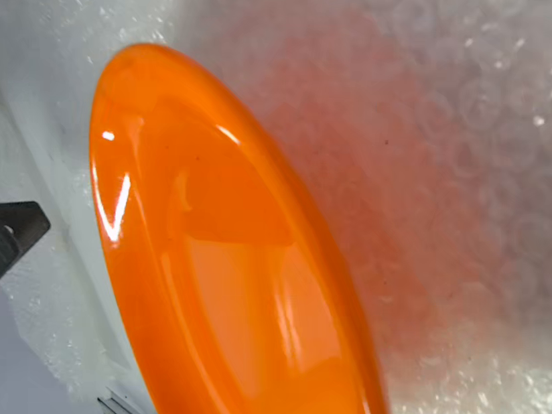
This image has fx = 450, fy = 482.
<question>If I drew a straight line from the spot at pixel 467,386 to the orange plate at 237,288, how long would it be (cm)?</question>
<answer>9.4 cm</answer>
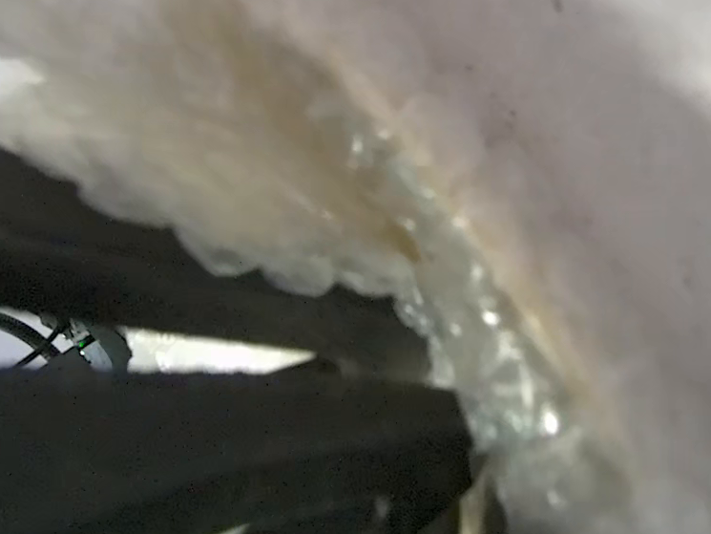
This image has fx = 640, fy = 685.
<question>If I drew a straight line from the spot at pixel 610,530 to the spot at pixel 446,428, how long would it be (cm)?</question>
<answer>2.2 cm</answer>
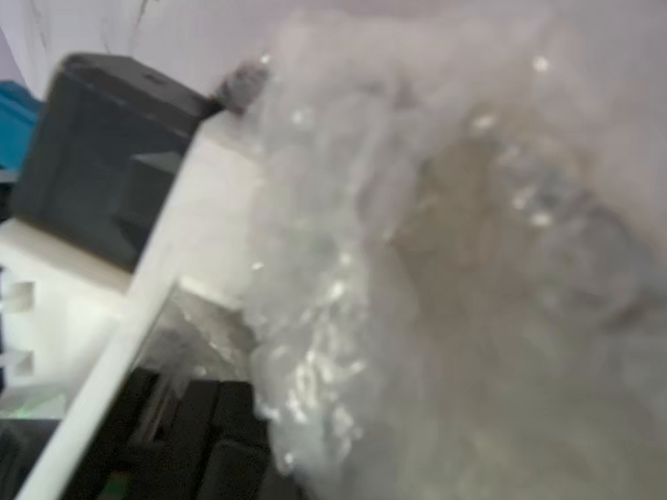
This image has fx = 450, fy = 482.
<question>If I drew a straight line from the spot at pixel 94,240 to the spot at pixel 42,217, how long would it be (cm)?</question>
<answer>1.0 cm</answer>
